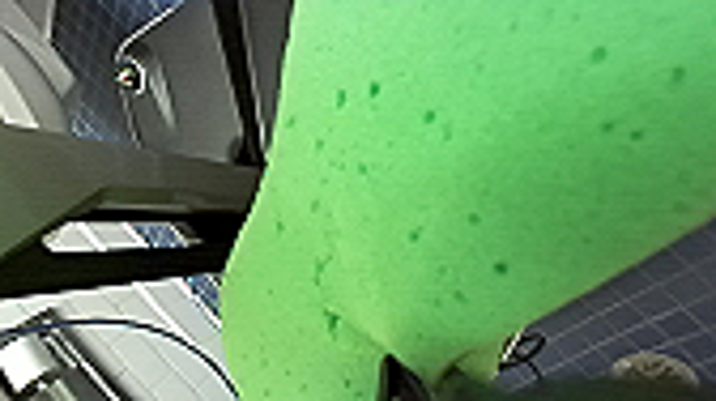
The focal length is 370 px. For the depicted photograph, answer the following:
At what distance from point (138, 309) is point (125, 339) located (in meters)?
0.084

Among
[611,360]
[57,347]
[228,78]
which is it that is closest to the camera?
[228,78]

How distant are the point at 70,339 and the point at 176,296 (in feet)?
0.856

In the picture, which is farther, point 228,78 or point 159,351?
point 159,351

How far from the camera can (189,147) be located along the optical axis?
519 mm

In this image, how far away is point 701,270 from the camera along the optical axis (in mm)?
521

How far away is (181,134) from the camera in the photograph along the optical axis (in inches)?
20.47

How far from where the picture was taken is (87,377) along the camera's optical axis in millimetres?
872

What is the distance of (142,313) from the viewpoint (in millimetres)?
1007

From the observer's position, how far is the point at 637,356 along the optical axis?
606 millimetres

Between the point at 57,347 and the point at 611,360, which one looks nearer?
the point at 611,360

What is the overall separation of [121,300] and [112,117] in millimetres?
514

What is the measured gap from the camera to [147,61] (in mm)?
515

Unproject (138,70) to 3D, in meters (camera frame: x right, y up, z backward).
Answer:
(-0.299, 0.191, -0.529)

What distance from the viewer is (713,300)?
1.740ft

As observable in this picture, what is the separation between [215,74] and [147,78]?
0.129m

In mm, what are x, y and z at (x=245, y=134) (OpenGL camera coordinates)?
(-136, 92, -494)

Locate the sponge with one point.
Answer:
[479, 181]
